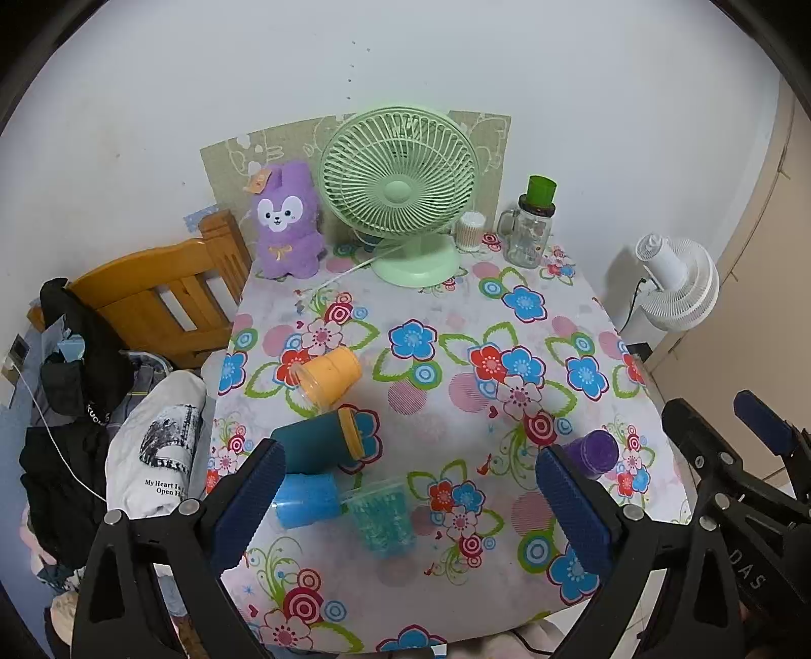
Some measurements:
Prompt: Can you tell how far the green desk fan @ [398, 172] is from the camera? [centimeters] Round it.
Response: It's about 34 centimeters away.

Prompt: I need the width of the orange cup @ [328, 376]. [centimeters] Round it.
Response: About 6 centimeters.

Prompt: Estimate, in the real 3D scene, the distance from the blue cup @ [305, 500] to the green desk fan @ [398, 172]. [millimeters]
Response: Roughly 395 millimeters in a straight line.

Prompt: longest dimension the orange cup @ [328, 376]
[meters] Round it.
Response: 0.09 meters, roughly.

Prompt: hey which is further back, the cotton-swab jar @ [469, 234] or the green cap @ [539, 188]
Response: Looks like the cotton-swab jar.

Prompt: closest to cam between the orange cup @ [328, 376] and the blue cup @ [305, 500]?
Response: That would be the blue cup.

